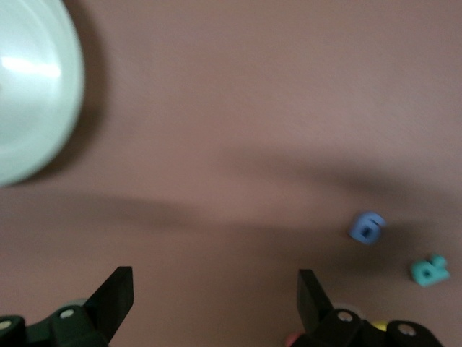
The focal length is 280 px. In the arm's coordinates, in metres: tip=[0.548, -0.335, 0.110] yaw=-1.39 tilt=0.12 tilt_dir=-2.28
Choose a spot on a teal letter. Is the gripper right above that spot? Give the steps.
Teal letter: at (430, 270)
Spot straight below the gripper: (214, 218)
Gap right in the image ≈ 0.231 m
Gap up in the image ≈ -0.069 m
Image right, in the arm's axes = (cos(yaw), sin(yaw)) = (cos(-1.39), sin(-1.39)) = (0.180, -0.984)
Image up, in the arm's axes = (-sin(yaw), cos(yaw)) = (0.984, 0.180)
Move = gap right * image right + gap up * image up = 0.231 * (0.180, -0.984) + (-0.069) * (0.984, 0.180) = (-0.026, -0.240) m
New position = tip + move = (0.548, -0.335) + (-0.026, -0.240) = (0.522, -0.575) m
Length of the move = sqrt((-0.026)^2 + (-0.240)^2) = 0.241 m
Lined up (within 0.02 m)? 0.241 >= 0.02, so no
